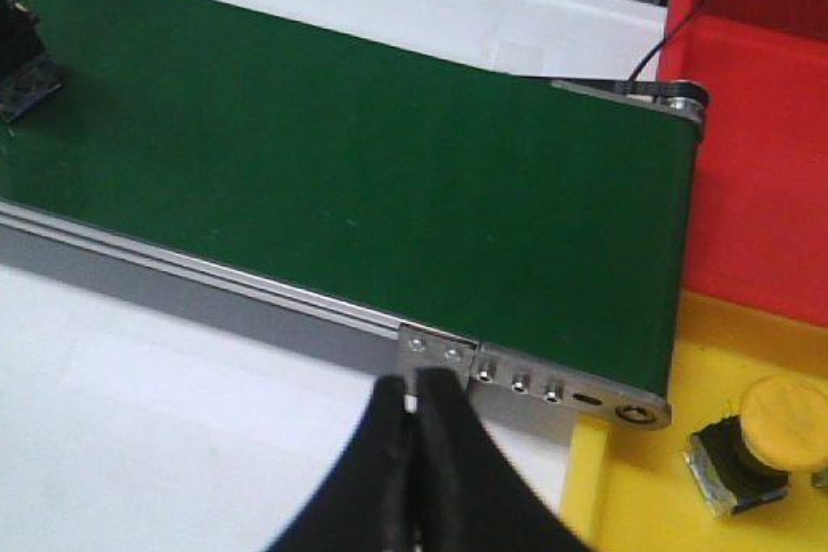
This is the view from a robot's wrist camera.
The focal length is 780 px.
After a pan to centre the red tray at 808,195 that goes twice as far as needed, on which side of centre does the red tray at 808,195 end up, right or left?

left

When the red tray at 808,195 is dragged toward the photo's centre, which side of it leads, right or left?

left

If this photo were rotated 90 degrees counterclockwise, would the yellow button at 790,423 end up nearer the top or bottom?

top

